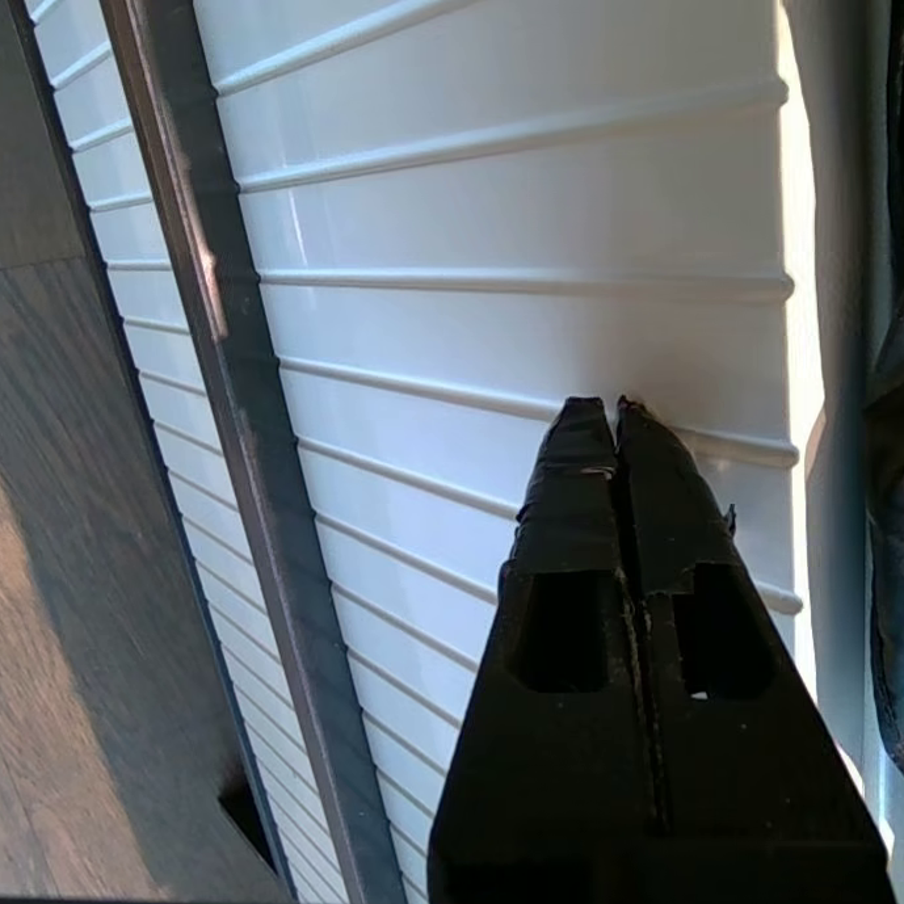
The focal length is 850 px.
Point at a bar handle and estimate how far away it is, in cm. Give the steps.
Location: (211, 327)
Opposite edges: (226, 461), (297, 443)
Apparent span = √((297 − 226)² + (461 − 443)²) = 73 px
Real span ≈ 2.0 cm
Distance from the camera = focal length × real span / apparent span = 850 × 2.0 / 73 = 23.3 cm
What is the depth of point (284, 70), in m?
0.177
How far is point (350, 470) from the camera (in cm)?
21.8
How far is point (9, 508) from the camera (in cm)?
42.1
